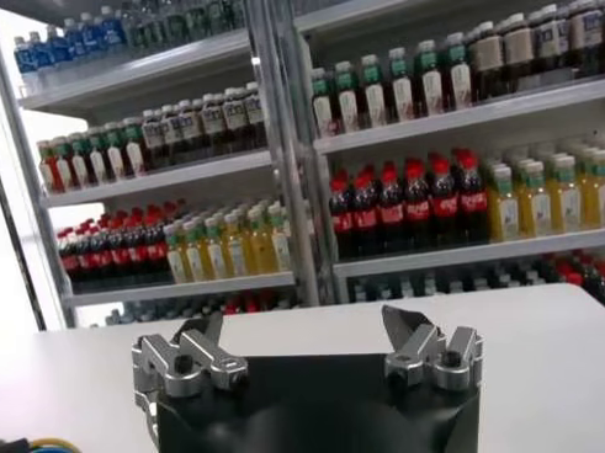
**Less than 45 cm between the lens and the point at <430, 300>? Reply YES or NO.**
NO

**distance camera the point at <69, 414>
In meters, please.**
0.53 m

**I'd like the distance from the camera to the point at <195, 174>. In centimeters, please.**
125 cm

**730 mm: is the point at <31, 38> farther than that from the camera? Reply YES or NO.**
YES

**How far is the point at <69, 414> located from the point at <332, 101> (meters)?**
0.96 m

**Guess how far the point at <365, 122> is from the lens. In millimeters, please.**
1159 mm

